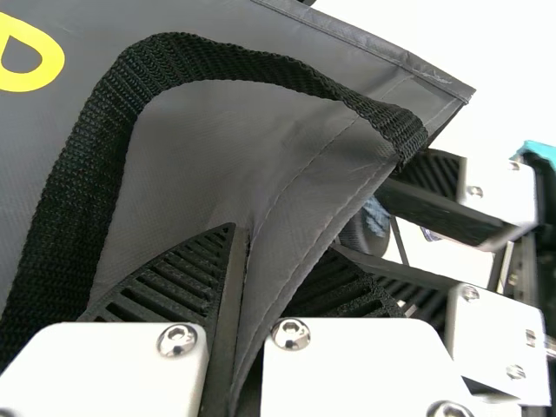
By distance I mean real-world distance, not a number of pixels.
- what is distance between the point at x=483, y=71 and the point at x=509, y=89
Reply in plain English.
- Straight-line distance, the point at x=483, y=71 to the point at x=509, y=89: 0.067 meters.
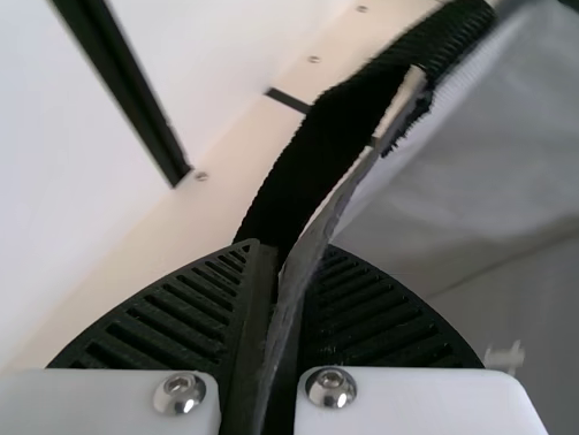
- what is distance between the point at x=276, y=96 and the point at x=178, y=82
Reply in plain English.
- Straight-line distance, the point at x=276, y=96 to the point at x=178, y=82: 0.175 meters.
